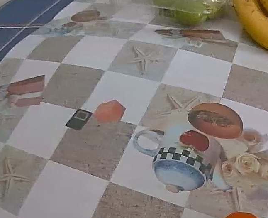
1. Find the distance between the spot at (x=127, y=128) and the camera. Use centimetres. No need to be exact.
24 cm.
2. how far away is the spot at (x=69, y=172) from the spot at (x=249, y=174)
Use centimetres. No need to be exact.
16 cm.
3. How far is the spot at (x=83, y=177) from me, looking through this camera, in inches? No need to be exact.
8 in.
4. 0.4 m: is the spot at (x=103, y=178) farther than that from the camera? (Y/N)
N.
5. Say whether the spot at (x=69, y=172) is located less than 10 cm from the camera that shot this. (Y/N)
N.
